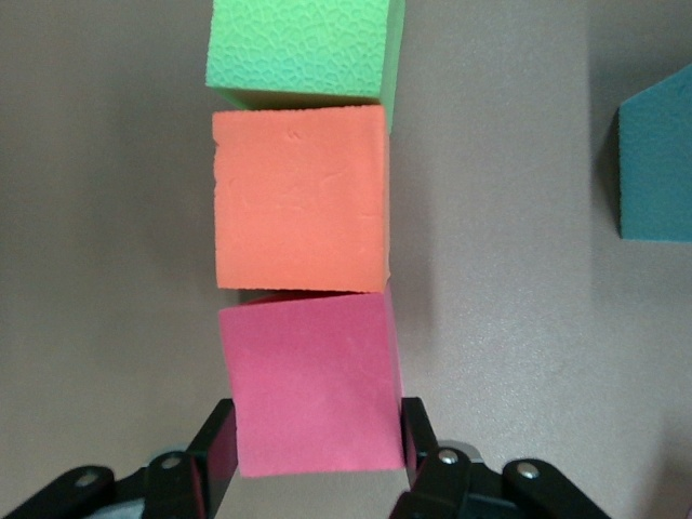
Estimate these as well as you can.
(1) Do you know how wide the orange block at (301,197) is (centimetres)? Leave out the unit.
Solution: 5.9
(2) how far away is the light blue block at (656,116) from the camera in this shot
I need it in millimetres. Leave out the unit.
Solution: 152
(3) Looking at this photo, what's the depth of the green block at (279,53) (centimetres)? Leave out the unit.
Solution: 13.8
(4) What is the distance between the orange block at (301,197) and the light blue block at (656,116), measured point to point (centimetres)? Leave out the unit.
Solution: 13.3
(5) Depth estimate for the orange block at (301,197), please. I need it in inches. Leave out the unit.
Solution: 5.5
